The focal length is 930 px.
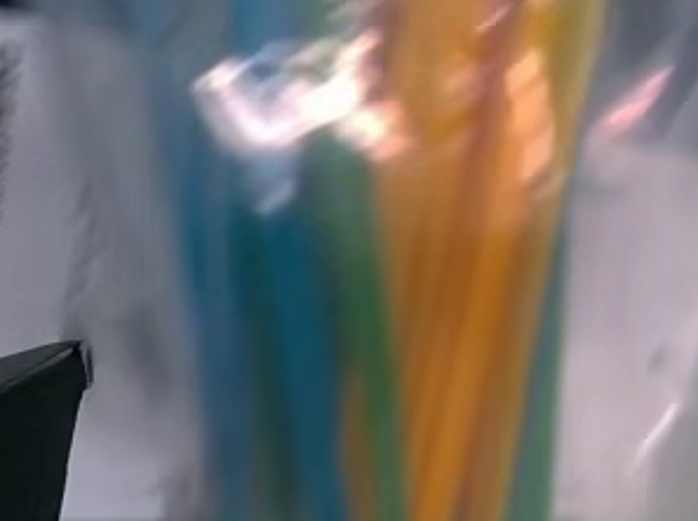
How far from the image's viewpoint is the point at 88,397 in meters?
0.098

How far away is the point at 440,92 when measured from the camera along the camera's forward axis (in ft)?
0.276

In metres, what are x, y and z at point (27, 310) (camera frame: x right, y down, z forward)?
(-0.034, 0.005, 0.098)

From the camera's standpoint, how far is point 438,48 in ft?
0.274

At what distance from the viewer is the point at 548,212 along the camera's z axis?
89mm

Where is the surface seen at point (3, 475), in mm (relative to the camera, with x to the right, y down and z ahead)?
(-29, 18, 76)

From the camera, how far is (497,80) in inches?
3.34

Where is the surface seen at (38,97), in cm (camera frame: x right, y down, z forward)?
(-3.2, -1.7, 9.4)

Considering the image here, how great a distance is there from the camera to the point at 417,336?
0.088 metres

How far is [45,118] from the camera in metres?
0.095

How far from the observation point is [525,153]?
8.6 cm

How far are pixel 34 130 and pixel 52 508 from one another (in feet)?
0.125

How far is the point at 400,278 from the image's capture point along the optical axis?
0.283 feet

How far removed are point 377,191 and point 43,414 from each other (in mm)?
37
